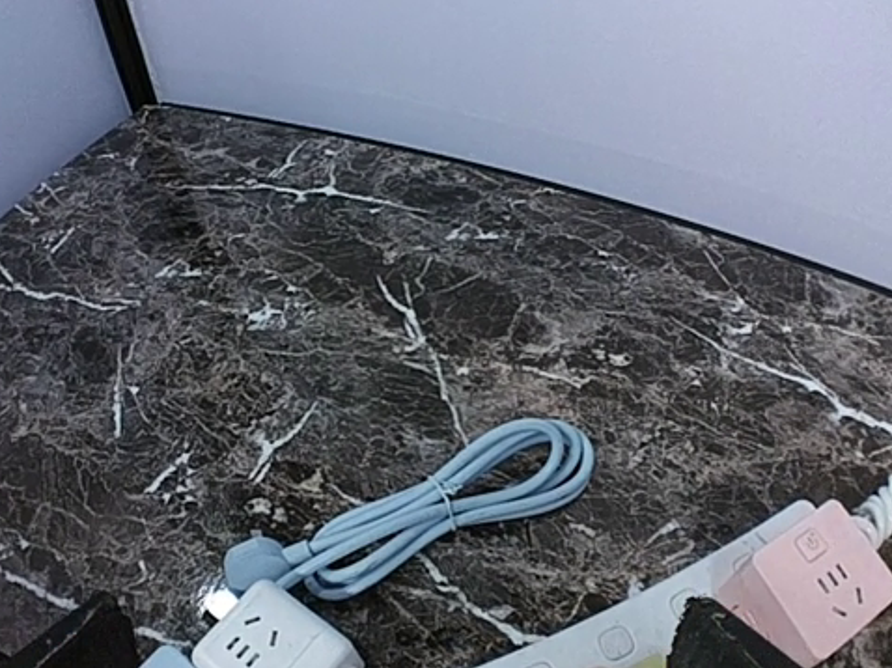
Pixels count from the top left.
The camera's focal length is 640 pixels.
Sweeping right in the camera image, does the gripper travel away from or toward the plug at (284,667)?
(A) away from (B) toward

A

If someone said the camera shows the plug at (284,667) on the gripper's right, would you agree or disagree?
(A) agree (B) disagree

B

